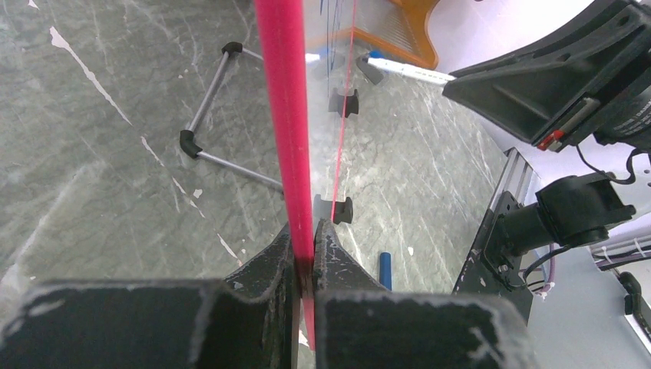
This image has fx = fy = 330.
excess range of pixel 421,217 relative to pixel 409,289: 67 mm
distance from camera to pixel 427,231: 416 mm
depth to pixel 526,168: 707 mm
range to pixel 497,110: 258 mm
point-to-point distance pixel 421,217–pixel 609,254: 538 mm
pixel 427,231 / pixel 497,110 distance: 197 mm
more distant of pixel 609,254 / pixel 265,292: Pixel 609,254
